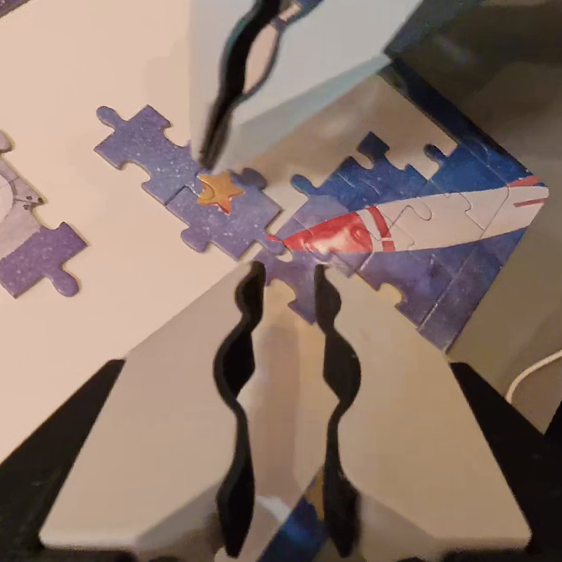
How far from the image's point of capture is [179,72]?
0.19m

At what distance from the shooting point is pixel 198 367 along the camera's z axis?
9.3cm

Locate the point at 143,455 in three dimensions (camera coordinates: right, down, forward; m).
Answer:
(-0.022, 0.028, 0.074)

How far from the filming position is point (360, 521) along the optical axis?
0.07 metres

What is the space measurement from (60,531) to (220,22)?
0.12 metres

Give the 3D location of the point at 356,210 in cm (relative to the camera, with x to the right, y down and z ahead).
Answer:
(3.0, -2.7, 18.9)

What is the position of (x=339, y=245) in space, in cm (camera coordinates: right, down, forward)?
(2.3, -1.3, 18.2)

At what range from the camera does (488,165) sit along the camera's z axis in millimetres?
212

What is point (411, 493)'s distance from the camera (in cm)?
6.7

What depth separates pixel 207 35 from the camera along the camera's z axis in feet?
0.44

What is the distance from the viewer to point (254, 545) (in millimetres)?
140

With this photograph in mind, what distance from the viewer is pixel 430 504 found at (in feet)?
0.21

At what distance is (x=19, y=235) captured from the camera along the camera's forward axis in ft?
0.52
